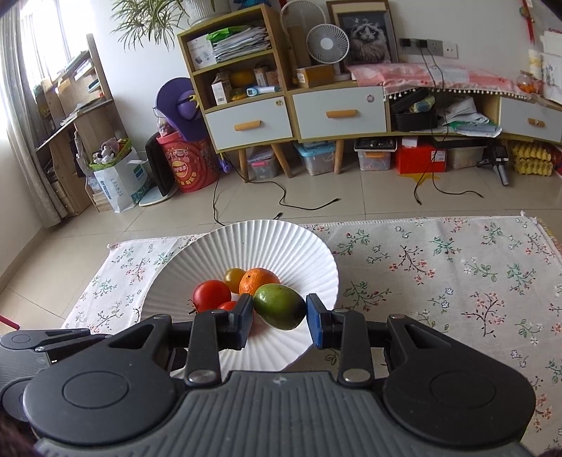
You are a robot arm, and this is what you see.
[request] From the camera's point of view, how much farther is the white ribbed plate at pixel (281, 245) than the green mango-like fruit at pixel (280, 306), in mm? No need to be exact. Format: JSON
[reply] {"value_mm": 155}
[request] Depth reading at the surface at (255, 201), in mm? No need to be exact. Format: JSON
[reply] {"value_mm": 1100}
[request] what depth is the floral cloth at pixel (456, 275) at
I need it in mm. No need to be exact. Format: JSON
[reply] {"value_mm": 235}
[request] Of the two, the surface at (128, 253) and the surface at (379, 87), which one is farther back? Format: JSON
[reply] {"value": "surface at (379, 87)"}
